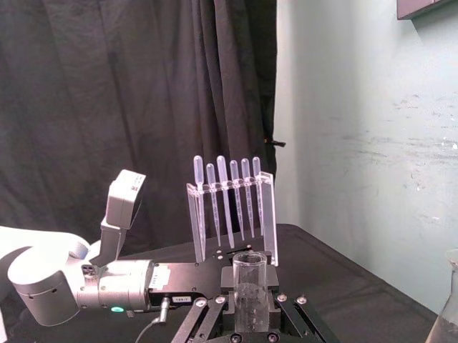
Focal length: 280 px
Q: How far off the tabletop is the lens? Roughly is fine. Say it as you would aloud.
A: three hundred ten millimetres
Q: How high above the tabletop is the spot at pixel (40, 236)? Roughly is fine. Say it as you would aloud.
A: one hundred eighty-six millimetres
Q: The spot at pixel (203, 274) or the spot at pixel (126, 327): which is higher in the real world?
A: the spot at pixel (203, 274)
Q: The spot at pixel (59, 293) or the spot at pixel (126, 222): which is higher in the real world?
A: the spot at pixel (126, 222)
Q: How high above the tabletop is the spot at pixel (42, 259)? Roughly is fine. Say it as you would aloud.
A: one hundred seventy-five millimetres
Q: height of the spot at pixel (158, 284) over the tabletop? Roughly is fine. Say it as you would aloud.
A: one hundred twenty-eight millimetres
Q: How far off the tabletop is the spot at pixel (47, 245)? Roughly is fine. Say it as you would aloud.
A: one hundred eighty-two millimetres
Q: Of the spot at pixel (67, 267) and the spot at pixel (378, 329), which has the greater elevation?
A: the spot at pixel (67, 267)
